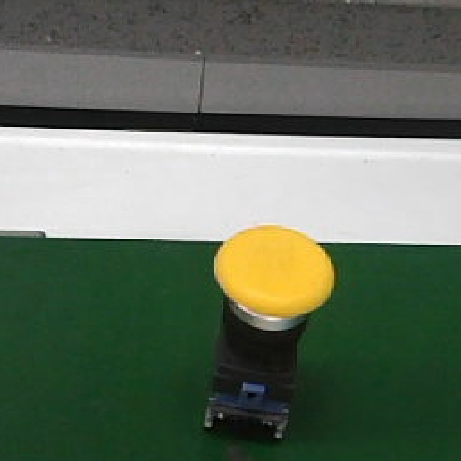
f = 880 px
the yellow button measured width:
3.8 cm.
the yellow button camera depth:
28.2 cm.
